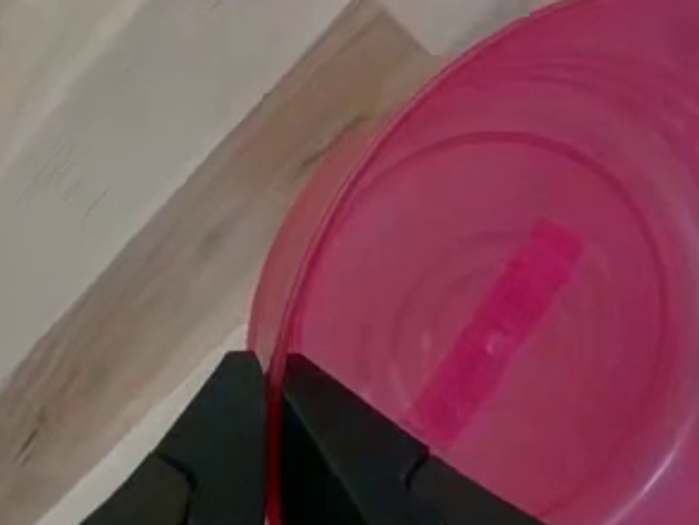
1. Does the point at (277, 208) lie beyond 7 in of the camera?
Yes.
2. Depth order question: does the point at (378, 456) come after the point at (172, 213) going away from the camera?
No.
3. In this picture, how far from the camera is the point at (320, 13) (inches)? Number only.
8.8
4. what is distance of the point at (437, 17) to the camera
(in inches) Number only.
9.0
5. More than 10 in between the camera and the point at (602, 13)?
No.
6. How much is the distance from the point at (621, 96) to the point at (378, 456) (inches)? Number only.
3.7
